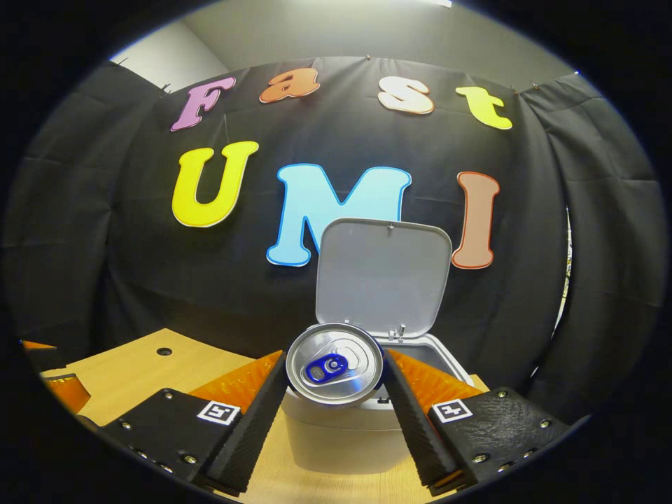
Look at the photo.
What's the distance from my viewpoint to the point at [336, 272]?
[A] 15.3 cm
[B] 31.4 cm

B

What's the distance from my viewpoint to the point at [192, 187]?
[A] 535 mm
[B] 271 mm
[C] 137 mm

A

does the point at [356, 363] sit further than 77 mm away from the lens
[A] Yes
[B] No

A

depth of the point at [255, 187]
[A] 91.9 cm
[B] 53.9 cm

B

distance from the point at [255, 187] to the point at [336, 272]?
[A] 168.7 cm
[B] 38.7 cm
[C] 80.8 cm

B

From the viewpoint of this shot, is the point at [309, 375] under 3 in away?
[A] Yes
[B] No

B

